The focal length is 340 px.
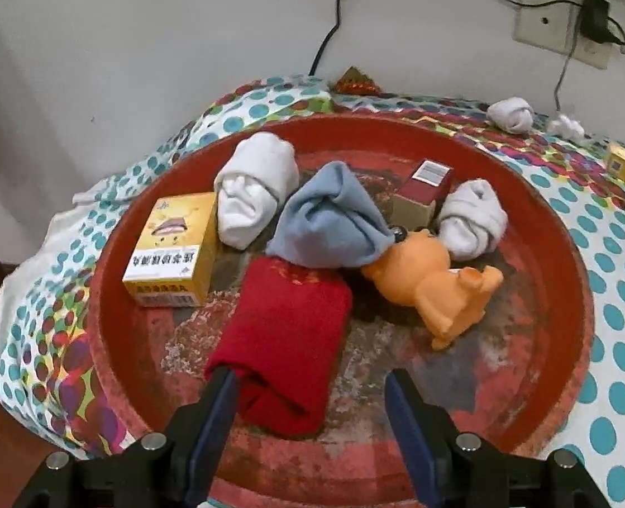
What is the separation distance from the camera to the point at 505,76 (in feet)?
1.29

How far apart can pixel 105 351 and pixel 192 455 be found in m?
0.11

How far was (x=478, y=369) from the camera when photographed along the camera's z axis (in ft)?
0.55

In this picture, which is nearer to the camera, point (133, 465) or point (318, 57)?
point (133, 465)

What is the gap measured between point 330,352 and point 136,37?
0.57 metres

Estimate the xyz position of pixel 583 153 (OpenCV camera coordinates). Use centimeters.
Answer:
(36.6, -14.5, 34.2)

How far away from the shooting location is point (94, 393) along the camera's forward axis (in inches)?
6.58

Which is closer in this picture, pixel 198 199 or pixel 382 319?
pixel 382 319

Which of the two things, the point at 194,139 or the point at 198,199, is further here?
the point at 194,139

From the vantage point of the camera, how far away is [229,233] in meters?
0.23

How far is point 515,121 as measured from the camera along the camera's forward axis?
0.34m

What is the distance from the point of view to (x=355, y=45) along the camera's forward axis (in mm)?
414

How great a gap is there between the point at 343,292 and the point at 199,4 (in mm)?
478

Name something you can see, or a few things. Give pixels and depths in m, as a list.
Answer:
- orange toy animal (434, 277): 0.168 m
- small red box (421, 192): 0.233 m
- yellow carton (173, 248): 0.206 m
- grey-blue sock (329, 227): 0.156 m
- round red tray (569, 254): 0.179 m
- rolled red sock (285, 333): 0.142 m

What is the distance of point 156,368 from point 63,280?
1.113ft

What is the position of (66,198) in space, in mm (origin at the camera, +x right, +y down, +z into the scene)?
(-629, -157, 706)

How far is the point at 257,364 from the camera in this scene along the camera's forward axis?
5.08 inches

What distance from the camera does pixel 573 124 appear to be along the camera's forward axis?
1.117 feet
